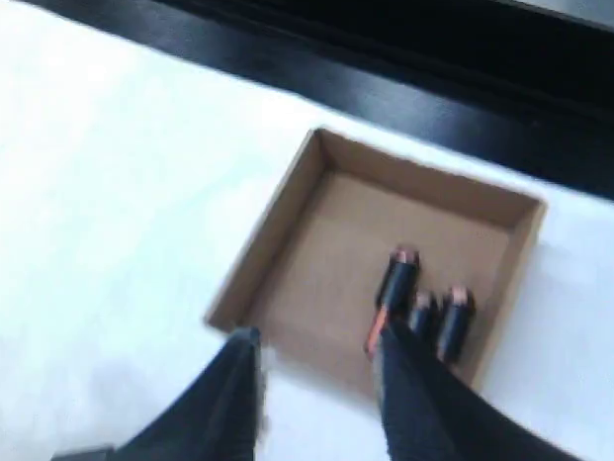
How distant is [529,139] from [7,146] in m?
0.429

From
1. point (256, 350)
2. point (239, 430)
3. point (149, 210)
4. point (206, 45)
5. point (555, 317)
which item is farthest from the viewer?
point (206, 45)

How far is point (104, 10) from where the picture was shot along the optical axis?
1.530ft

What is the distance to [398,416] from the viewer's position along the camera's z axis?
8.5 centimetres

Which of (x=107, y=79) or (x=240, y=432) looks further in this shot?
(x=107, y=79)

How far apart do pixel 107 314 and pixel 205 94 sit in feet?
0.640

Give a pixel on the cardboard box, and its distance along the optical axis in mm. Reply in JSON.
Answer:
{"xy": [280, 222], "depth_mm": 345}

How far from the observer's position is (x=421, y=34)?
393 mm

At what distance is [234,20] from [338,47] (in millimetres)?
103

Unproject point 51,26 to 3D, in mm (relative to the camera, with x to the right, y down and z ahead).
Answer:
(-242, -194, 457)

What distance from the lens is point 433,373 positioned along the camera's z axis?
8.9 cm

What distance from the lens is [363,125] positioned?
1.305 feet

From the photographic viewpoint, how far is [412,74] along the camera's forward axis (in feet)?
1.338

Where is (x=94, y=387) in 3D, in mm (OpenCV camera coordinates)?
(-143, 105, 333)

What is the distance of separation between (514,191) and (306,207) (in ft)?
0.484

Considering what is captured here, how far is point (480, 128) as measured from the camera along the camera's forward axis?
0.388 meters

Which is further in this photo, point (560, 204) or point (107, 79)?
point (107, 79)

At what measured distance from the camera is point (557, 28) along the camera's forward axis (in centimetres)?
35.2
